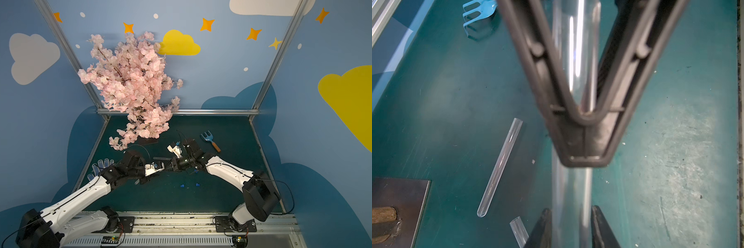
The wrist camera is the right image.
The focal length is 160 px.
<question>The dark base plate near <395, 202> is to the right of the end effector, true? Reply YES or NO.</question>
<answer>NO</answer>
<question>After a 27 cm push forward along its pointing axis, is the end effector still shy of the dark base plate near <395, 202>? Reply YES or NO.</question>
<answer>NO</answer>
